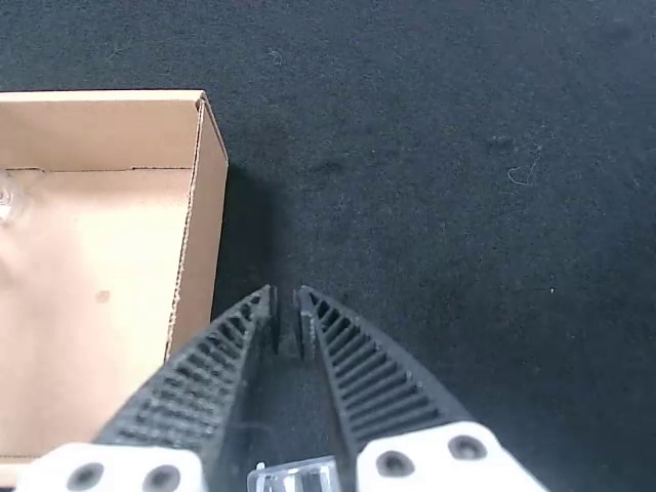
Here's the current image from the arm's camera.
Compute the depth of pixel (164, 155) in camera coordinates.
23.5 centimeters.
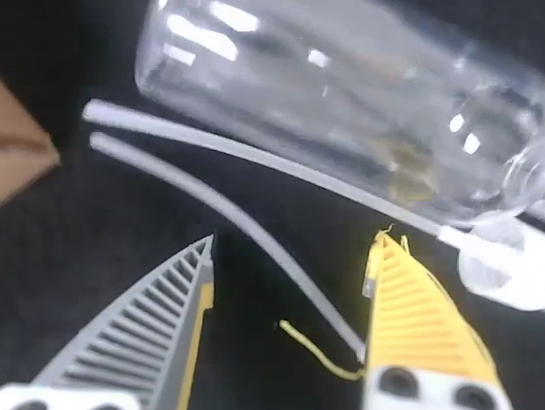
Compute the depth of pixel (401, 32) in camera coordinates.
13.6 centimeters.
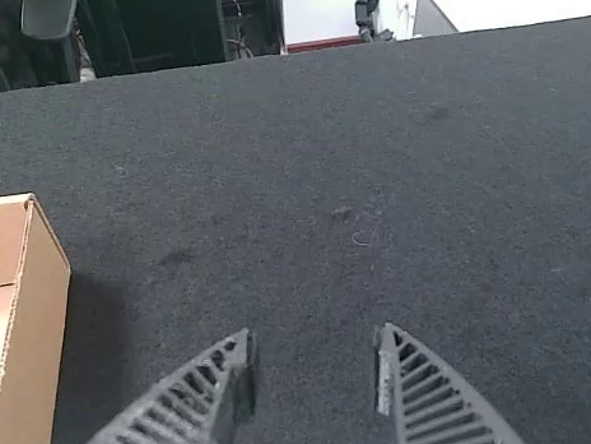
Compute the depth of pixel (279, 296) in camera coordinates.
33.6 centimeters.
